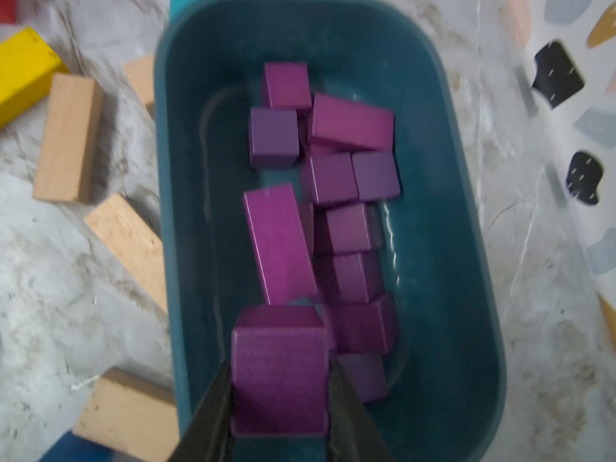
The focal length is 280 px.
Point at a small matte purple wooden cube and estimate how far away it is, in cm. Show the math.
Pixel: (279, 336)
Endpoints: (231, 370), (328, 370)
Size in pixels = 328 - 231 = 97 px
Actual size ≈ 2.9 cm
Distance from the camera = focal length · actual size / size in pixels = 280 · 2.9 / 97 = 8.4 cm
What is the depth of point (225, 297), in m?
0.184
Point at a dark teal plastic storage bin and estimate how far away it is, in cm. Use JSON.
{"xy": [372, 58], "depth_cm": 18.9}
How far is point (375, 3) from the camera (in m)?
0.160
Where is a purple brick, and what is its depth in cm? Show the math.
Pixel: (287, 276)
Endpoints: (254, 251), (304, 240)
Size in pixels = √((304 - 254)² + (251 - 240)²) = 51 px
Actual size ≈ 2.9 cm
Distance from the camera = focal length · actual size / size in pixels = 280 · 2.9 / 51 = 15.9 cm
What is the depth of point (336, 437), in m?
0.080
